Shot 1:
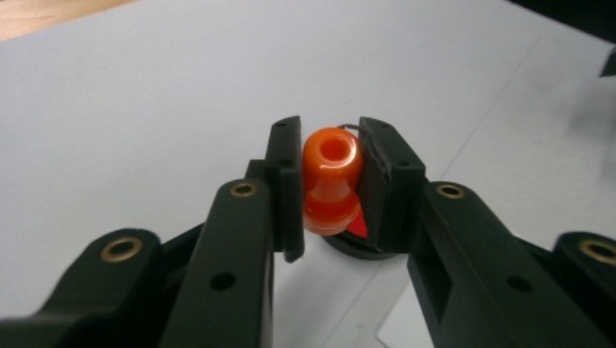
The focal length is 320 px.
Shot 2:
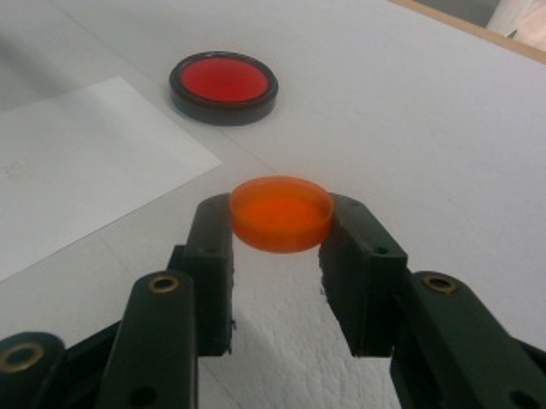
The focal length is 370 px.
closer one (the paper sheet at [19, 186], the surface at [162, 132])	the paper sheet at [19, 186]
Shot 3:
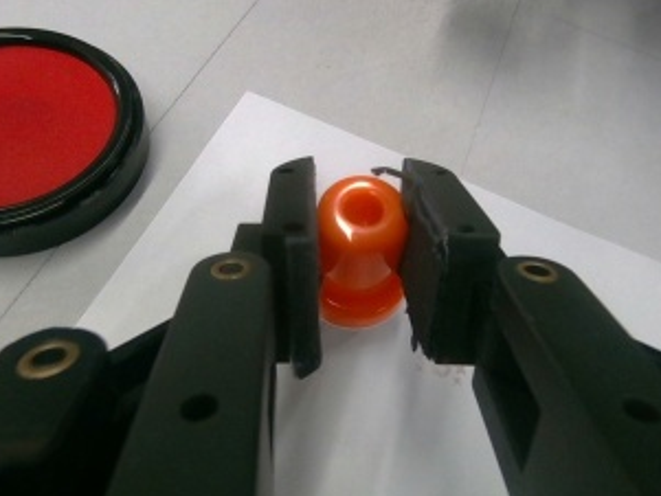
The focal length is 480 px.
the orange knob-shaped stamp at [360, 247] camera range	9.5 cm
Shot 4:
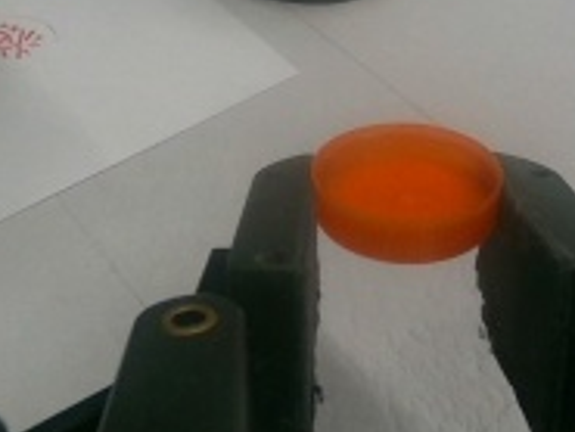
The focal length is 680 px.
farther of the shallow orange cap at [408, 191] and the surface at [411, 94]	the surface at [411, 94]
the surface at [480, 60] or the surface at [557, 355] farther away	the surface at [480, 60]
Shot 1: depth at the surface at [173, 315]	4.6 cm
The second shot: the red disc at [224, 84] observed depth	22.9 cm
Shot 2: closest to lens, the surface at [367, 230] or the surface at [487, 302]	the surface at [367, 230]
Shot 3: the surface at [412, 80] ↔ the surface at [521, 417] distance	13.1 cm
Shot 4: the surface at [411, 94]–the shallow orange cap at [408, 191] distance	11.1 cm
